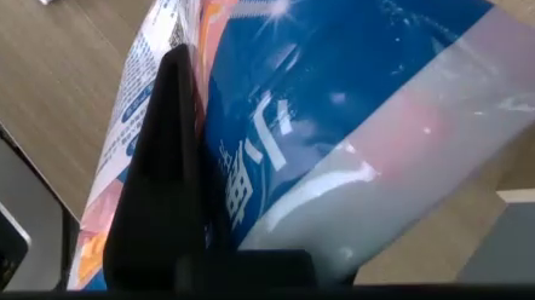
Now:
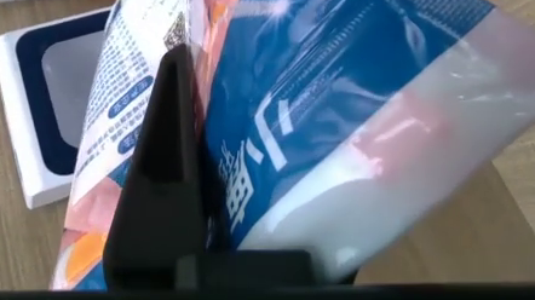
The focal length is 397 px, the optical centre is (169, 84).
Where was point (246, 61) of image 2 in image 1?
on the gripper
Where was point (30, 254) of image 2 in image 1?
[58, 23]
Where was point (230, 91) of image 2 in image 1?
on the gripper
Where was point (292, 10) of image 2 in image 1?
on the gripper
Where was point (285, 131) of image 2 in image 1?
on the gripper
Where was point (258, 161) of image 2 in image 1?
on the gripper
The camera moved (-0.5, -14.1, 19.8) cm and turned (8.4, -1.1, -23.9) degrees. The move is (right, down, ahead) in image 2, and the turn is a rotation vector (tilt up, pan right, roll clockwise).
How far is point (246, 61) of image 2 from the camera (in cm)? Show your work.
Same point in image 1: it moves with the camera, so can't triangulate
Depth ≈ 7.7 cm
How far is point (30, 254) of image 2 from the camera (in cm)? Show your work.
Same point in image 1: (58, 23)
Lens distortion: small
Without the rotation = (58, 23) rotated by (-8.4, 1.1, 23.9) degrees = (90, 43)
Disparity in y = 43 − 254 = -211 px
Pixels from centre = 43 − 84 = -41 px
Depth = (focal length × move down − pixels from centre × move ahead) / disparity = (397 × (-14.1) − (-41) × 19.8) / (-211) = (-5597.7 − (-811.8)) / (-211) = -4785.9 / (-211) = 22.7 cm
